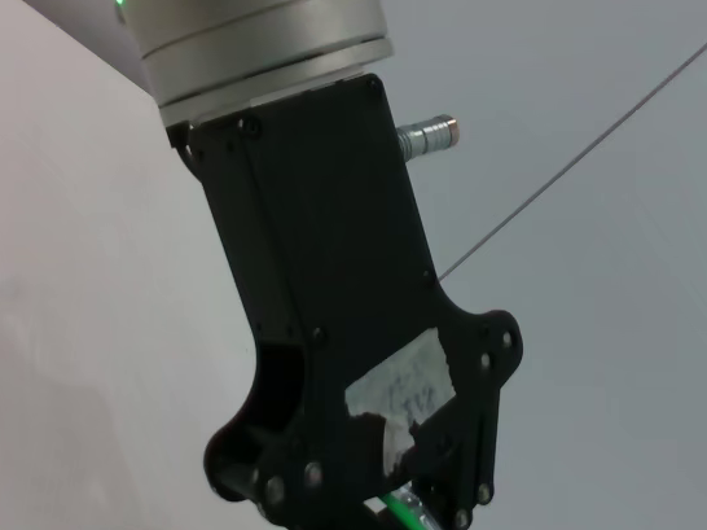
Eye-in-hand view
How far is the point at column 47, row 99 to the green strip at column 404, row 509? Measure in inches. (Use "skip" if it's out of view.)
roughly 13.1 inches
What's the depth of the point at column 315, row 167 in this frame? Measure in inches.
roughly 6.2 inches
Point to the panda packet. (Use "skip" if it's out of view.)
skip
Estimate how far from the lens the point at column 632, row 307 is. Measure in inches.
roughly 17.6 inches
